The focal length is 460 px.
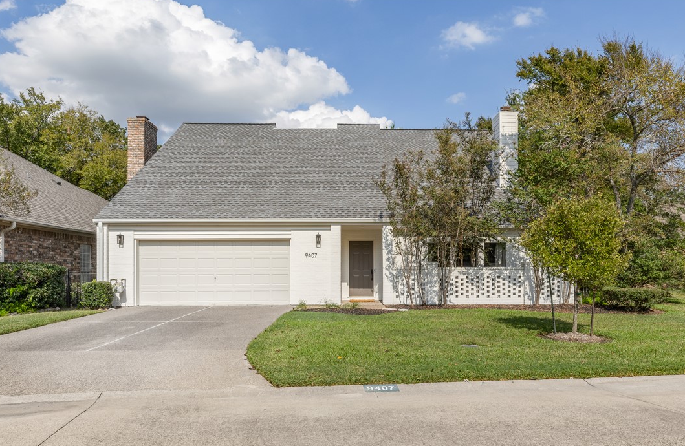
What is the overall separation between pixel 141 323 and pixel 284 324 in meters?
3.72

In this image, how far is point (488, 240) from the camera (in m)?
15.5

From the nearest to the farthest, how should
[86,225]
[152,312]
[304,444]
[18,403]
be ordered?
[304,444] < [18,403] < [152,312] < [86,225]

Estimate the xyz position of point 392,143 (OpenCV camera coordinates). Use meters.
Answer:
(2.16, -3.46, 19.79)

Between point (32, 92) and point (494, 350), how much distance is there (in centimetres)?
3433

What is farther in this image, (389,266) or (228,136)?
(228,136)

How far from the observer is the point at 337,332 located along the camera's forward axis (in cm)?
943

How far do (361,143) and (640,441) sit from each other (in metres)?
16.7

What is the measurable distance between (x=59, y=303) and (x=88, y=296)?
4.41ft

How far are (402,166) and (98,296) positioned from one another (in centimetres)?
1028

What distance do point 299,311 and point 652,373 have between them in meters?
8.99

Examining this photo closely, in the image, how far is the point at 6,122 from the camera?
96.5 feet

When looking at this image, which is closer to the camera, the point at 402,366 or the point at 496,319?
the point at 402,366

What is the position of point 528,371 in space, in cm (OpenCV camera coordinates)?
(260, 208, 637)

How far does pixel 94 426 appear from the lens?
4688mm

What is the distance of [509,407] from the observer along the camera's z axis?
5.14 meters

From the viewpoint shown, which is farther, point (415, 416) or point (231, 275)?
point (231, 275)

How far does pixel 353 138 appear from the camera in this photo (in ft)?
66.7

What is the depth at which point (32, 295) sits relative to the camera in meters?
13.8

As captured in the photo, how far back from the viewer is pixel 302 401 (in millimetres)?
5421

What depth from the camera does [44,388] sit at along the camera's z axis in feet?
19.9

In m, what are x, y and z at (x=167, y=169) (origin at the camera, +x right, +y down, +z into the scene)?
(-6.73, -2.05, 17.64)

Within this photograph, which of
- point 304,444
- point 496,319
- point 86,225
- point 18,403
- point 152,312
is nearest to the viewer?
point 304,444
